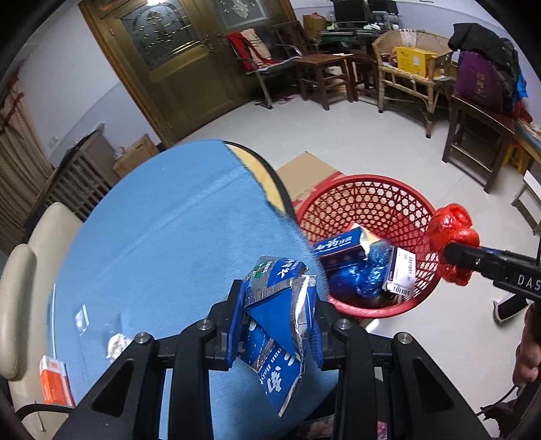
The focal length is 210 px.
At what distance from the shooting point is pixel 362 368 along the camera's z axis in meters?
0.05

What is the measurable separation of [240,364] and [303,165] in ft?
1.74

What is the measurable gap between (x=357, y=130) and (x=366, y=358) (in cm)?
160.5

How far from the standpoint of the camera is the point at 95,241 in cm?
44.2

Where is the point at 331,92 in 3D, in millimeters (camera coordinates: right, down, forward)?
(653, -1477, 1781)

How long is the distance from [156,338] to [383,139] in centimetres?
154.4

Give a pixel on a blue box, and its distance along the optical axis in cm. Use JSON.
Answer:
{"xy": [338, 248], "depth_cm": 29.9}

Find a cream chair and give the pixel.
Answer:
[20,288]

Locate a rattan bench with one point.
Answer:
(416, 74)

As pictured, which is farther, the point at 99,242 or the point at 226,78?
the point at 226,78

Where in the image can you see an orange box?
(54,382)

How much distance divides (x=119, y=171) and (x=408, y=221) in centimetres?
239.8

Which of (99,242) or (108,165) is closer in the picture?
(99,242)

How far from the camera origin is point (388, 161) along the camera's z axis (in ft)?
3.45

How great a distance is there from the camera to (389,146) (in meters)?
1.12

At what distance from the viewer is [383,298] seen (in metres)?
0.27

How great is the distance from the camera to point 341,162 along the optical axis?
116.5cm

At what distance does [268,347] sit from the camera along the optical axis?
0.09m

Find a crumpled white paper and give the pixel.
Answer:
(116,343)

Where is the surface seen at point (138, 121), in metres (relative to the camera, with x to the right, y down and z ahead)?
(-1.541, -1.300, 1.821)

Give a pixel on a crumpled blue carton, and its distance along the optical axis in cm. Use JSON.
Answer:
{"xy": [278, 314], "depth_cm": 9.0}

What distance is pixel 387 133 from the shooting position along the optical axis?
119.5 cm

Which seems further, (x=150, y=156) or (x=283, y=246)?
(x=150, y=156)
